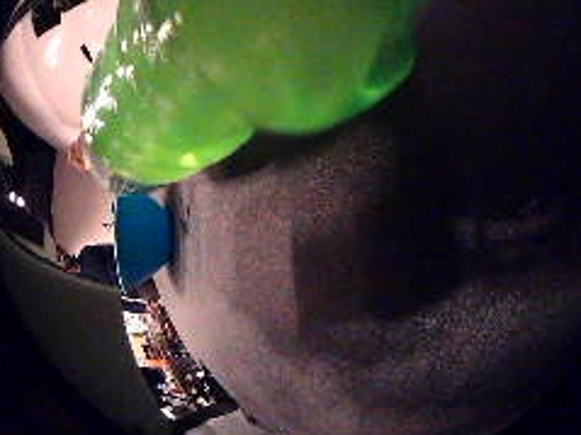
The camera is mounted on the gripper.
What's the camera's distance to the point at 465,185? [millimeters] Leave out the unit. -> 35
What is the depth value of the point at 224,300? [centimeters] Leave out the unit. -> 12.8
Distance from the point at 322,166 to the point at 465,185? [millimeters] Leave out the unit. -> 48
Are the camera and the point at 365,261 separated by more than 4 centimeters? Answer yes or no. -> Yes.
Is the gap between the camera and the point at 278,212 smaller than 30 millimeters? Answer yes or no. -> No.
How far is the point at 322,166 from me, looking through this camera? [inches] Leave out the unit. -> 2.6
